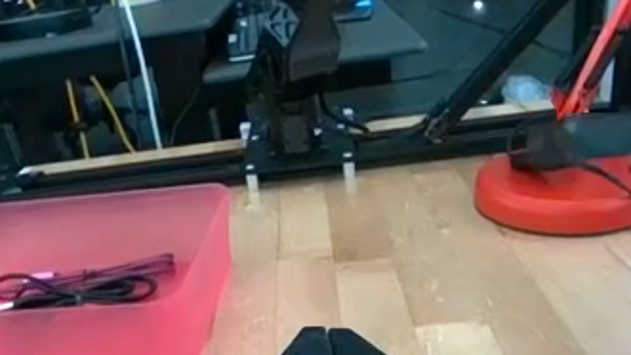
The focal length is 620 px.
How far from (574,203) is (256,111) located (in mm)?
345

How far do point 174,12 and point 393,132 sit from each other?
55.7 cm

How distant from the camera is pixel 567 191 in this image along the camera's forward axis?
52.3 cm

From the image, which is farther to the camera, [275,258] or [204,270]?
[275,258]

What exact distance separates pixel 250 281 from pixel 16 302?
177mm

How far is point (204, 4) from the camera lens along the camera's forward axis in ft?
3.81

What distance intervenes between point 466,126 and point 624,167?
0.689 ft

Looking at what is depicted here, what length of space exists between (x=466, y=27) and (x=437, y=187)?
2950mm

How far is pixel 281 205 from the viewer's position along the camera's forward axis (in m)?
0.63

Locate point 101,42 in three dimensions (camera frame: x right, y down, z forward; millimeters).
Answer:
(-329, -204, 952)

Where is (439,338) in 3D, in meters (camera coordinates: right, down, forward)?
(0.080, 0.105, 0.398)

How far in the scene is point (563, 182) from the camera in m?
0.54

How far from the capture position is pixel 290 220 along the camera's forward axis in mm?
595

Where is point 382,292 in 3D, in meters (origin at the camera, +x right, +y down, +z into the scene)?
(0.049, 0.086, 0.455)

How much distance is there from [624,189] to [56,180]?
24.25 inches

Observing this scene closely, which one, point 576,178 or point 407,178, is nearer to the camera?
point 576,178

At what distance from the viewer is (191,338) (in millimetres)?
384

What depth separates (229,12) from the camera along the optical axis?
44.10 inches

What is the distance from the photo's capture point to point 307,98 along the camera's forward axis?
66.9cm

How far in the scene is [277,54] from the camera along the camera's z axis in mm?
635

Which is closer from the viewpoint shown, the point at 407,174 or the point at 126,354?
the point at 126,354

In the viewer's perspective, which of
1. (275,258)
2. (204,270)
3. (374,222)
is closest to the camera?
(204,270)

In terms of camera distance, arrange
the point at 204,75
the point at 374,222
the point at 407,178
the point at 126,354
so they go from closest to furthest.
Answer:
the point at 126,354, the point at 374,222, the point at 407,178, the point at 204,75
